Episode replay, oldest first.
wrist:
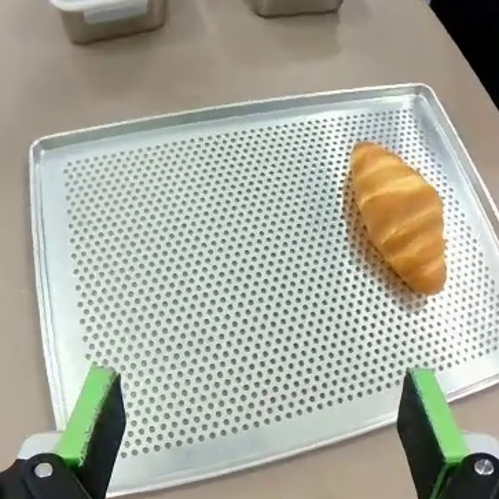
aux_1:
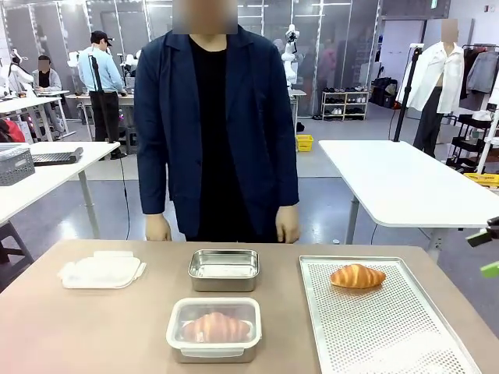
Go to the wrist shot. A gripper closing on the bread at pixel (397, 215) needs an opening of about 6.8 centimetres.
